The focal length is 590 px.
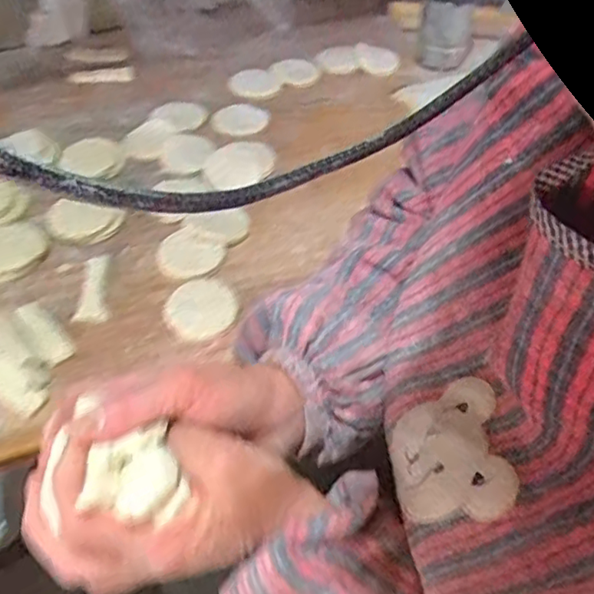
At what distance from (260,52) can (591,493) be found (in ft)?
2.766

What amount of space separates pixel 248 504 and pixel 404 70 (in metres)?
0.813

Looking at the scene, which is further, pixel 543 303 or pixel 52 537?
pixel 52 537

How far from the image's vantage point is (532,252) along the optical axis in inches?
8.40

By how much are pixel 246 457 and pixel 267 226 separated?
1.489 ft

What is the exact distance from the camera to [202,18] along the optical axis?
3.199ft

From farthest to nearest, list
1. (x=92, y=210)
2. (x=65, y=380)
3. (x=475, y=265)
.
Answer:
(x=92, y=210)
(x=65, y=380)
(x=475, y=265)

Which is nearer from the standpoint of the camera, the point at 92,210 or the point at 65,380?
the point at 65,380

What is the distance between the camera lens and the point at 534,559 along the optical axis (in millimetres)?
230

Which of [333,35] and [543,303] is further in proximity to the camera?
[333,35]

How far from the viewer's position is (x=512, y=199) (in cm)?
28.4

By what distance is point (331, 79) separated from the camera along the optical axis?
91.2 cm

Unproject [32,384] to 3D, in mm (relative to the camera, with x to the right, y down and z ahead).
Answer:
(-256, 84, 573)

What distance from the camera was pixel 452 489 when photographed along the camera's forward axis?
27.1 cm

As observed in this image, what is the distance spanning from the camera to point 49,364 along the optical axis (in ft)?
1.940

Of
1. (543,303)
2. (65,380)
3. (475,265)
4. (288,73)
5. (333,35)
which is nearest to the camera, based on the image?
(543,303)

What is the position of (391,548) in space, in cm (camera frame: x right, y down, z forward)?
(4.6, 12.1, 28.5)

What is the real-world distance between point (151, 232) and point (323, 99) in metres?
0.351

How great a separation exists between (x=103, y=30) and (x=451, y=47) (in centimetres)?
64.1

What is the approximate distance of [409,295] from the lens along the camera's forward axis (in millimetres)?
332

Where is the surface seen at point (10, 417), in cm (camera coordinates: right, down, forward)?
(-26.7, 11.3, 55.2)

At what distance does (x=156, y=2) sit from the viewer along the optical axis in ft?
3.163

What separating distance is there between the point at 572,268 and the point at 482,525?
12.2 cm
